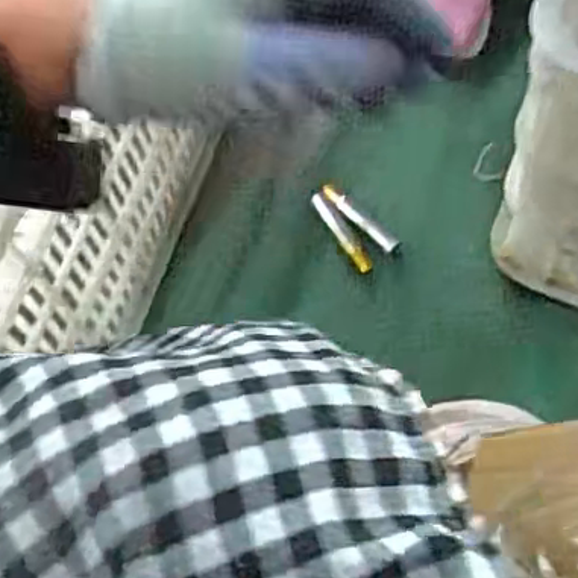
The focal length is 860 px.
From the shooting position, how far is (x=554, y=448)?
0.407 m

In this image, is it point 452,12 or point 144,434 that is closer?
point 144,434

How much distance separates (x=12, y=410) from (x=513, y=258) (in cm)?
49.0

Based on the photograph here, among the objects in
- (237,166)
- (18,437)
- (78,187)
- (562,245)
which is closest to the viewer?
(18,437)

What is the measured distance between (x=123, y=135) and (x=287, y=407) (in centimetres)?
42.4

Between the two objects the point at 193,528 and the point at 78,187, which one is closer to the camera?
the point at 193,528

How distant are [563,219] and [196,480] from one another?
451 mm

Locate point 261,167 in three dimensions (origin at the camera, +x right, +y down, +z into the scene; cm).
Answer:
(-2.3, -10.6, 74.0)

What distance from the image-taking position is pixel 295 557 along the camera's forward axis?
212 mm

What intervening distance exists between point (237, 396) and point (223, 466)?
21 millimetres

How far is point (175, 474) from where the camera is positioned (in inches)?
8.55

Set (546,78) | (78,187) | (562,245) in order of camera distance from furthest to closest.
1. (562,245)
2. (546,78)
3. (78,187)

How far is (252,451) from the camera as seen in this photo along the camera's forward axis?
0.728 feet

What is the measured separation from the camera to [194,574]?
0.214 m

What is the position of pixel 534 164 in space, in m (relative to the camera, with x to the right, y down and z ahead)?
(0.163, -0.082, 0.558)

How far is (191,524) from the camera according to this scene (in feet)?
0.706

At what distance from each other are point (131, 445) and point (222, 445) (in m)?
0.024

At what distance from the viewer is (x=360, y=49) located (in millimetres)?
285

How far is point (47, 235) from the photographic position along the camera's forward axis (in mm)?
548

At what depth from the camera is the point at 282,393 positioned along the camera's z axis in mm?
236

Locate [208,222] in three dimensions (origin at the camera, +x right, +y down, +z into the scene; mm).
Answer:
(-72, -60, 767)
